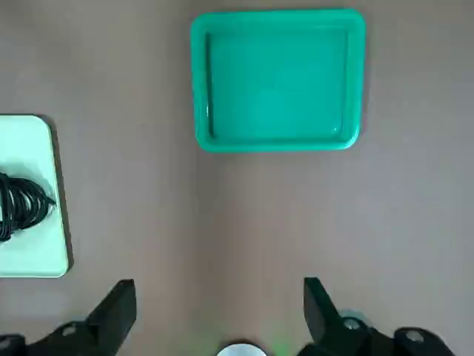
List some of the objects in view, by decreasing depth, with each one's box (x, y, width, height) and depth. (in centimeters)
black coiled cable: [0, 173, 56, 70], 62.3 cm
light green tray: [0, 116, 68, 161], 62.2 cm
green plastic tray: [191, 9, 174, 143], 58.5 cm

